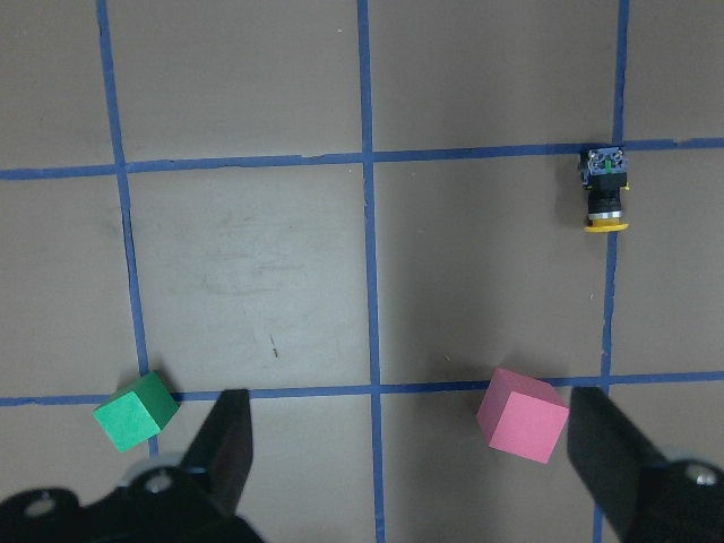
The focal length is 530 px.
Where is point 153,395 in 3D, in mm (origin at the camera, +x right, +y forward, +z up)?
(-216, 522, -124)

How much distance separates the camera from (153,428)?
50.5cm

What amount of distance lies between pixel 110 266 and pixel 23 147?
0.136 m

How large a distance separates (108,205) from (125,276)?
7.1 centimetres

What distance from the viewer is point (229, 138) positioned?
1.645ft

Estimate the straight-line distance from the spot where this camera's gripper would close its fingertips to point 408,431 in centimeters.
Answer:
42.1

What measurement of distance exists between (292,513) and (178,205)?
0.349 metres

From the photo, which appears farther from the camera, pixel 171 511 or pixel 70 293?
pixel 70 293

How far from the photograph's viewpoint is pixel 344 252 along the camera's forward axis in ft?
1.714

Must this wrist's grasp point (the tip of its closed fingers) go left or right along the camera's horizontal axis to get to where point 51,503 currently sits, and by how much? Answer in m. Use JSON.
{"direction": "left", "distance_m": 0.068}

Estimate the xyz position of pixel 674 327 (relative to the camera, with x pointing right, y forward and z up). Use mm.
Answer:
(309, 538, -59)

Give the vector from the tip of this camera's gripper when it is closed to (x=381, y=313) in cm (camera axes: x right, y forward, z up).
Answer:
(-0.1, 37.5, -0.6)

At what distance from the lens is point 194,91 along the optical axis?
19.42 inches

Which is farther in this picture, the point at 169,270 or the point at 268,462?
the point at 268,462

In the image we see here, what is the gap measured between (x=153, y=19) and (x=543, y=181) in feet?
1.291

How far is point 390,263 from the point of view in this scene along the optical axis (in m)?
0.525

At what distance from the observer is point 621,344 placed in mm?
541

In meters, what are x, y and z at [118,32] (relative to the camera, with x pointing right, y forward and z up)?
(-0.232, 0.483, 0.218)

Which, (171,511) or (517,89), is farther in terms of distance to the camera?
(517,89)

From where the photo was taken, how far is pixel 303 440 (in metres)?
0.560

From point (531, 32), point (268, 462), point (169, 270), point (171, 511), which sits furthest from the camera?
point (268, 462)

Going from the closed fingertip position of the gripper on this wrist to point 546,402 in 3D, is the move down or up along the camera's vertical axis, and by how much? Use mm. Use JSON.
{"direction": "down", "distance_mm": 84}

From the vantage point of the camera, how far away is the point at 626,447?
0.364ft

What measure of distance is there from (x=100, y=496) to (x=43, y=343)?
178mm

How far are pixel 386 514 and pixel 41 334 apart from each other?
407 millimetres

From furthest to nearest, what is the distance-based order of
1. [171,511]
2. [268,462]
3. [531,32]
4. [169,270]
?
[268,462] → [169,270] → [531,32] → [171,511]

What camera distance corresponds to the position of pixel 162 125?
49.9 centimetres
